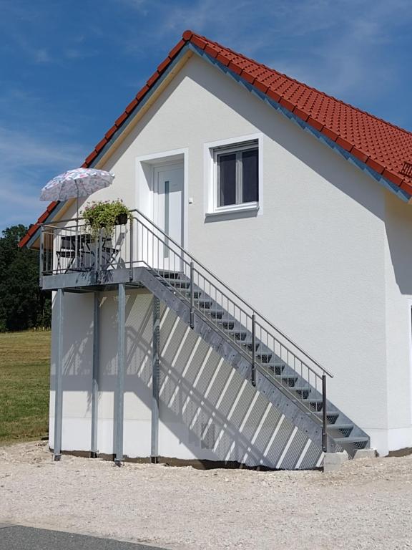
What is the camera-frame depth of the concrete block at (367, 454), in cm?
1173.4
